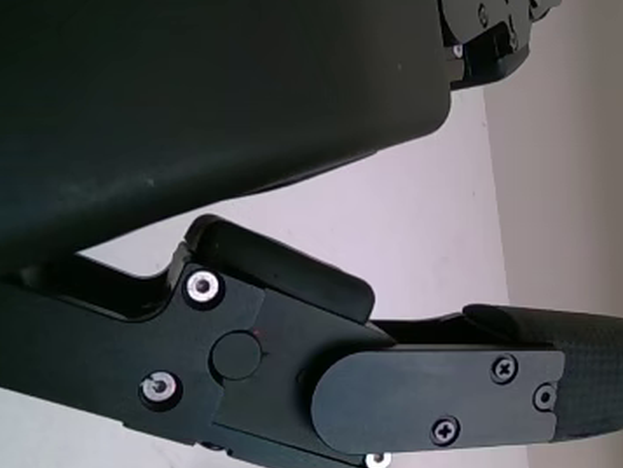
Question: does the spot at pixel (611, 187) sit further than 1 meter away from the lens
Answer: nope

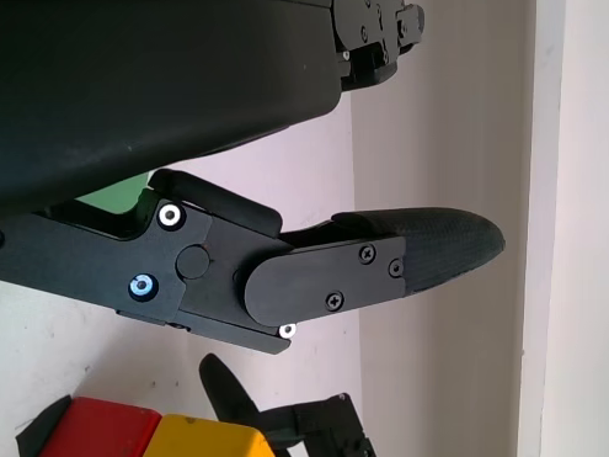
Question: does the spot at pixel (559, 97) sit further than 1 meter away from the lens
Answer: nope

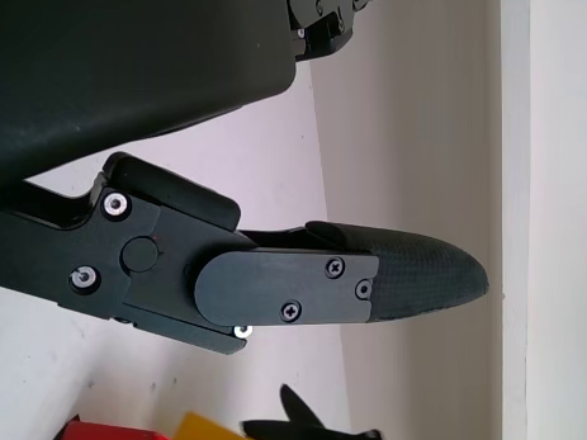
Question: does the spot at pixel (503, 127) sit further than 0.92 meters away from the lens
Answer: nope

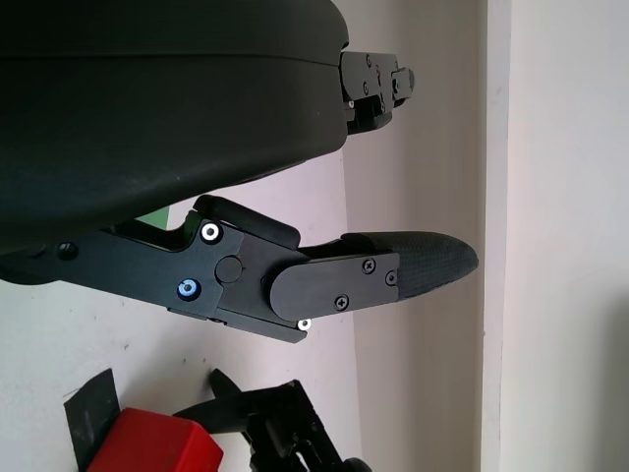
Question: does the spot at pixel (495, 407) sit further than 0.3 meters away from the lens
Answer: yep

